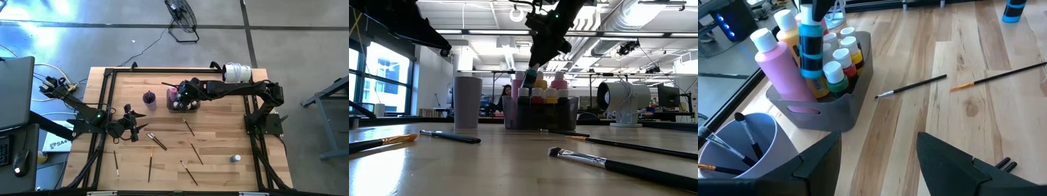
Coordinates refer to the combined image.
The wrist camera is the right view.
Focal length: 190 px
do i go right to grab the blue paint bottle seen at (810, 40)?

No.

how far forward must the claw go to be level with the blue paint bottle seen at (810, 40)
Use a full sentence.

The approach depth from the fingertips to the blue paint bottle seen at (810, 40) is about 17.2 cm.

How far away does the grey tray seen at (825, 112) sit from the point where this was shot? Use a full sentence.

The camera is separated from the grey tray seen at (825, 112) by 28.5 cm.

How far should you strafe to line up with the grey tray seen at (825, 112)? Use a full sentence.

To be in line with the grey tray seen at (825, 112), the fingertips should slide 6.3 cm left.

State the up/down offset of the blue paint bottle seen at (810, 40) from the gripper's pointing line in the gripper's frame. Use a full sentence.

In the end effector frame, the vertical misalignment between the approach axis and the blue paint bottle seen at (810, 40) is 5.3 cm up.

